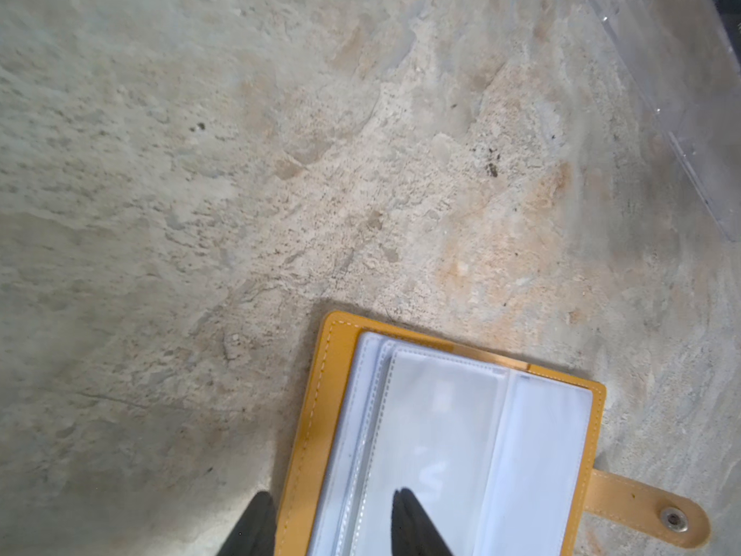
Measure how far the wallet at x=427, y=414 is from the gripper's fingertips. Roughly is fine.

5 cm

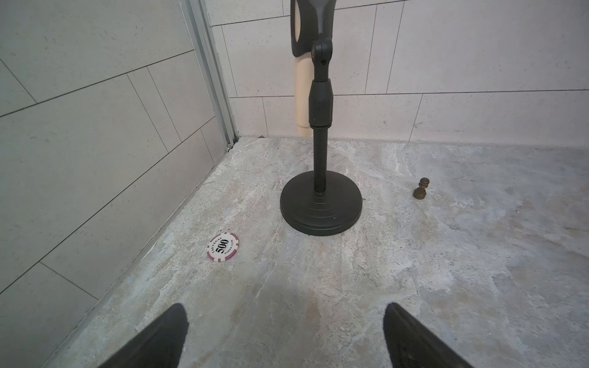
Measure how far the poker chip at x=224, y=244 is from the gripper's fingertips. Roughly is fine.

18 cm

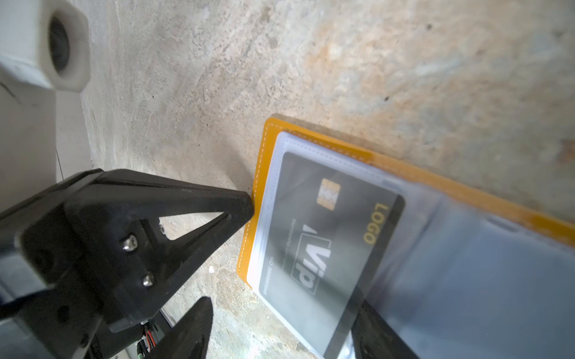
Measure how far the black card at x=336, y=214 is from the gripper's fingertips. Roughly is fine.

5 cm

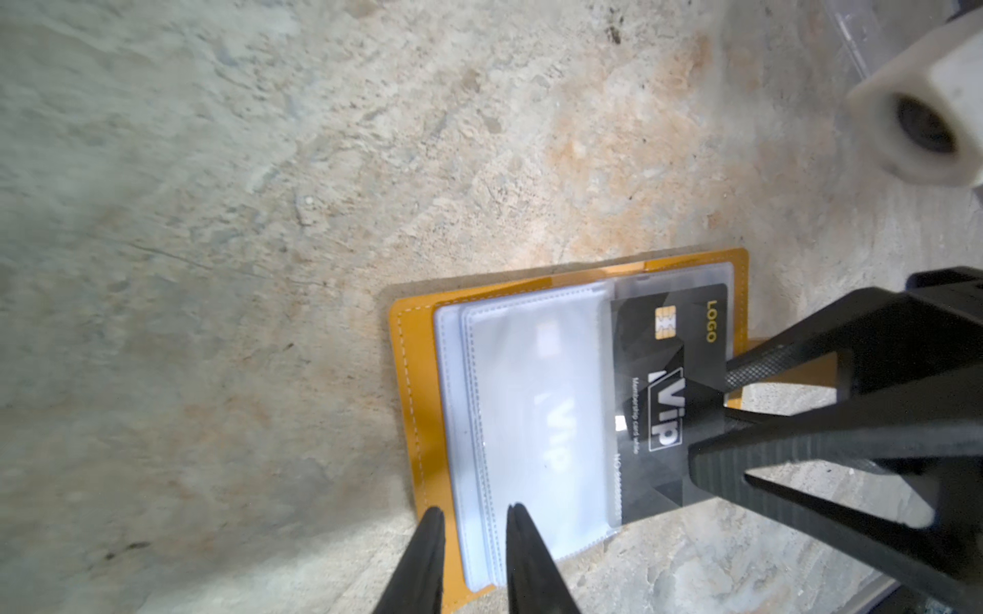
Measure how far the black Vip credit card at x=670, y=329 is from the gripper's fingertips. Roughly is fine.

9 cm

